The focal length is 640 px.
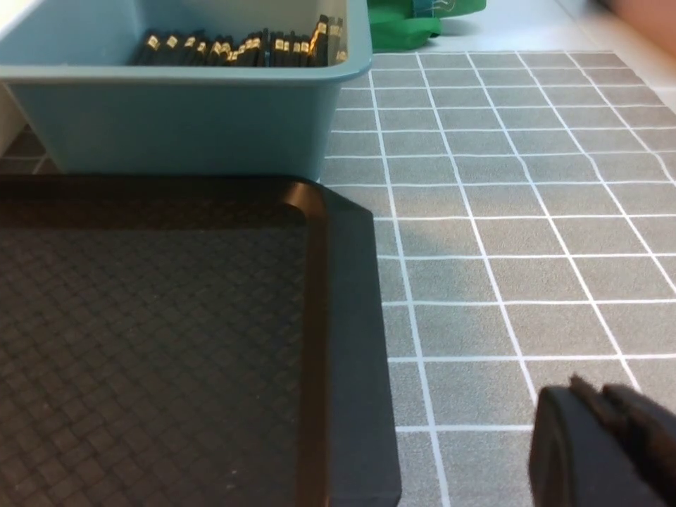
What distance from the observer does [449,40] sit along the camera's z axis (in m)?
0.64

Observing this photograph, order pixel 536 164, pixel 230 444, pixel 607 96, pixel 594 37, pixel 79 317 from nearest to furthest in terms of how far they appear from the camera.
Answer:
1. pixel 230 444
2. pixel 79 317
3. pixel 536 164
4. pixel 607 96
5. pixel 594 37

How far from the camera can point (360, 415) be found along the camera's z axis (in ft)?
0.79

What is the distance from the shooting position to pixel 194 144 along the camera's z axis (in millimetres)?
384

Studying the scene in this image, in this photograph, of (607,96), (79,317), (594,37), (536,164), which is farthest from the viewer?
(594,37)

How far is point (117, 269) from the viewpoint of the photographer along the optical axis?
13.87 inches

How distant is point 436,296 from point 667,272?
133 mm

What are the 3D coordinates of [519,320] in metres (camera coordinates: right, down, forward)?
(0.093, 0.034, 0.326)

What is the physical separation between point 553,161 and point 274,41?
0.28 meters

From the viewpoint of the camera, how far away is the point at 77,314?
1.066 feet

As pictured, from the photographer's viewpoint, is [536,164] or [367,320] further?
[536,164]

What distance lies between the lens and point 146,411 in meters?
0.28

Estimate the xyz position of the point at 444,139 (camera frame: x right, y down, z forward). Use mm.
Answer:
(80, -85, 479)

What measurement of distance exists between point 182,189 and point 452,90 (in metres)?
0.26

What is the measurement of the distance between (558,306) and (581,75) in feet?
1.04

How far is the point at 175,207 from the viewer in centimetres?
39.5

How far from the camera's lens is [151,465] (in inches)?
10.07

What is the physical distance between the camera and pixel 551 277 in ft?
1.16

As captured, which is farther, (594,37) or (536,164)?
(594,37)

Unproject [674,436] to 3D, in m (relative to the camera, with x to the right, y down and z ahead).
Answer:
(0.047, 0.026, 0.088)

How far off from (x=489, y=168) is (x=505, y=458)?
235 millimetres

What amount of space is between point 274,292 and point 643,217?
236 millimetres

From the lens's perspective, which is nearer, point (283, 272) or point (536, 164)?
point (283, 272)
